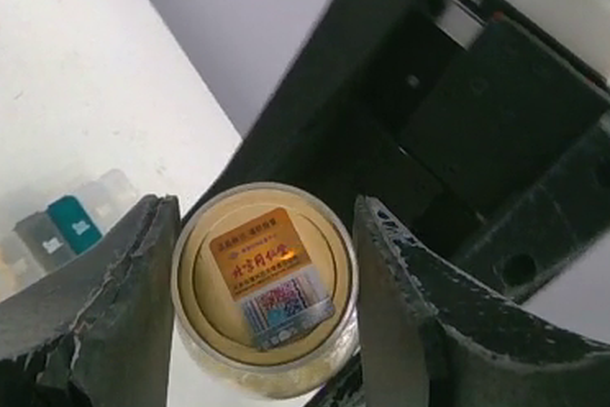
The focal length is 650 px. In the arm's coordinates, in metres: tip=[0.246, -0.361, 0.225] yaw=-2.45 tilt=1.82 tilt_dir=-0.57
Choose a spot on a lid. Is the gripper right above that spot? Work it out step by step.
Lid: at (276, 217)
Where the gripper would land: left of the picture
Offset right in the picture ≈ -0.003 m
Offset up in the picture ≈ -0.012 m
Picture right, in the arm's axes = (cos(yaw), sin(yaw)) = (cos(-2.45), sin(-2.45)) = (-0.770, -0.638)
Picture up, in the arm's axes = (-sin(yaw), cos(yaw)) = (0.638, -0.770)
Move = offset right × picture right + offset up × picture up = -0.003 × (-0.770, -0.638) + (-0.012) × (0.638, -0.770) = (-0.005, 0.011) m
New position = tip + move = (0.246, -0.361) + (-0.005, 0.011) = (0.241, -0.350) m
Distance to move = √((-0.005)² + 0.011²) = 0.012 m
Lined up (within 0.02 m)? 0.012 < 0.02, so yes
